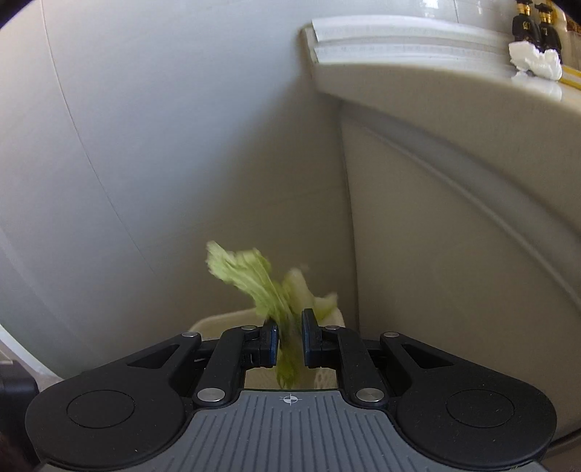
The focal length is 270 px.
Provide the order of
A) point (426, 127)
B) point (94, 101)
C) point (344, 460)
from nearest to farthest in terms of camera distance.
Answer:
point (344, 460) → point (426, 127) → point (94, 101)

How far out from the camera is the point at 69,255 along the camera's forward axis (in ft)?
1.18

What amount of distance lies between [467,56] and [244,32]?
33.1cm

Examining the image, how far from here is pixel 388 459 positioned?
0.04 m

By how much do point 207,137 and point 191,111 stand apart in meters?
0.04

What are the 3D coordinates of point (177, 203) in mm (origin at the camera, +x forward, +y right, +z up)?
(359, -168, 70)

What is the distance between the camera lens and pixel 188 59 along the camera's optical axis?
247mm

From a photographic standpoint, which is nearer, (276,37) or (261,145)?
(276,37)

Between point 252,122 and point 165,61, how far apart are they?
0.14m

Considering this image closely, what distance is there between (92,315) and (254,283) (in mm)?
536

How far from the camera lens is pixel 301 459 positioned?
38 millimetres

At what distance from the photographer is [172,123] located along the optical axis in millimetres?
292

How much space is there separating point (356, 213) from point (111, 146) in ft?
1.21

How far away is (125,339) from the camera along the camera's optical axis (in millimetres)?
497

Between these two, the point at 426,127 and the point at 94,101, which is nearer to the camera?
the point at 426,127

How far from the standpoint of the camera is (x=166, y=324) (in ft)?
1.61

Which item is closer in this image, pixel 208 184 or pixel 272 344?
pixel 272 344

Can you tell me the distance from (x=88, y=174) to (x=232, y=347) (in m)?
0.38

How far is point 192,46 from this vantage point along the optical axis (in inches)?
9.33

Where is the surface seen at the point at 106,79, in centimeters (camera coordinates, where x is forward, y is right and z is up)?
(22.9, -24.0, 22.0)

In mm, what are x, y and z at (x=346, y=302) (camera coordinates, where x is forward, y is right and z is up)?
(542, 108, -106)

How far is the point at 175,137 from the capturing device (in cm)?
30.4

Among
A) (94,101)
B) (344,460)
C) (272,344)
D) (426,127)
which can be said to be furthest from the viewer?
(94,101)
